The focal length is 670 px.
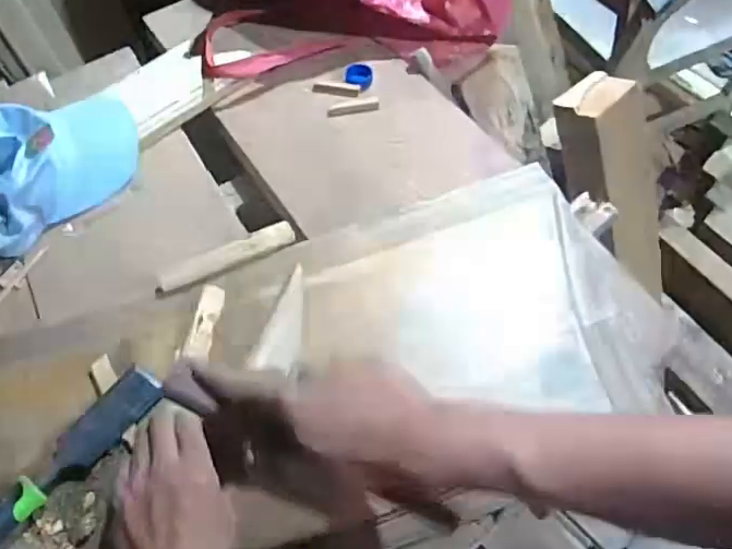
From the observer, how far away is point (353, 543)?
0.449 m

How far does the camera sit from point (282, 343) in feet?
1.626

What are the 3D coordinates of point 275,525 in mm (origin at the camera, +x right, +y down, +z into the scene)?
(-55, 172, 437)

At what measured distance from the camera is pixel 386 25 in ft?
2.530

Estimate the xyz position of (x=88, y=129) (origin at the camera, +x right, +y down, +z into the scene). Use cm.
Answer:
(-29.9, -15.7, 67.4)

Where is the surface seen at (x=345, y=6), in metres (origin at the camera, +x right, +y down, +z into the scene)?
(-0.016, -0.320, 0.768)

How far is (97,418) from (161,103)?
1.217 feet

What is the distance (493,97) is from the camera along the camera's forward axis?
2.733 feet

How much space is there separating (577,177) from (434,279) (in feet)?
1.388

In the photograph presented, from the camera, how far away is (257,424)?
41.2 cm

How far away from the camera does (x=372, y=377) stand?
394 mm

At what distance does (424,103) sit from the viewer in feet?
2.350

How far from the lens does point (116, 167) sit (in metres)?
0.667

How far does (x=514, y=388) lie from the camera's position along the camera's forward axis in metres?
0.483
